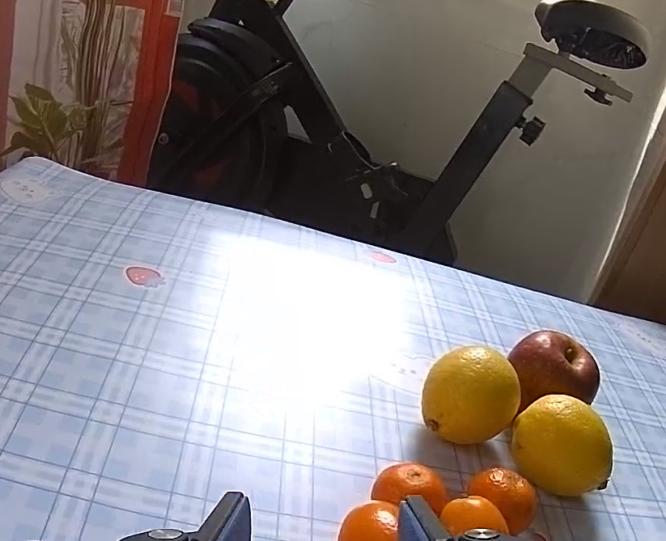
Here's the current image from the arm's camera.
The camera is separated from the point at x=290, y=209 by 1.276 m.
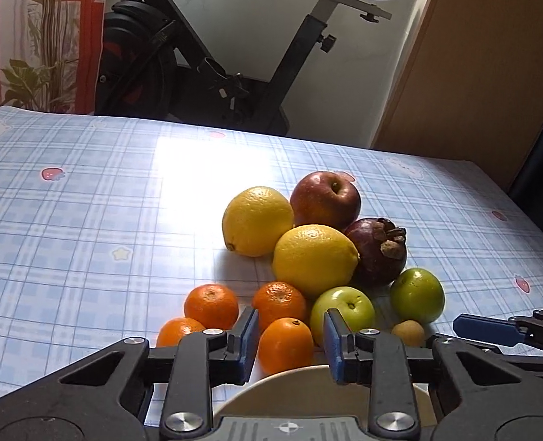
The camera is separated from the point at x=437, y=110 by 0.624 m.
